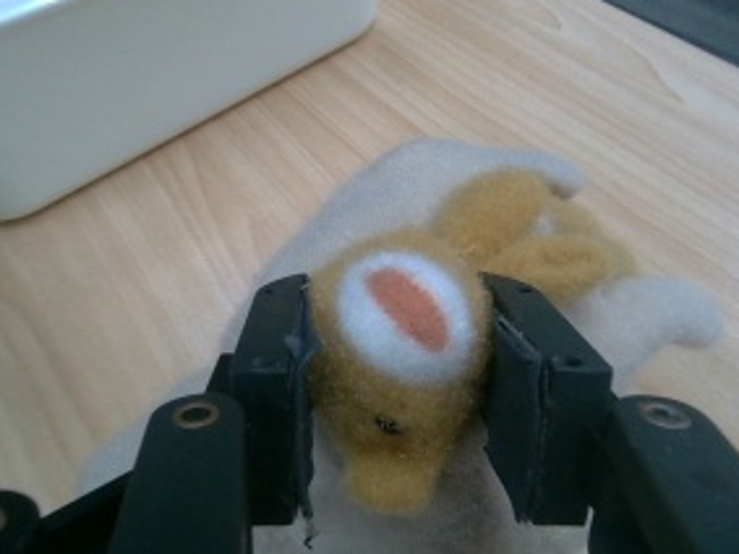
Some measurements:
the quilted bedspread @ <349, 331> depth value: No quilted bedspread in this image.
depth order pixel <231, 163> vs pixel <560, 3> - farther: Pixel <560, 3>.
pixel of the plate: Not in the image.
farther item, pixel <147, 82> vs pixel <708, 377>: Pixel <147, 82>.
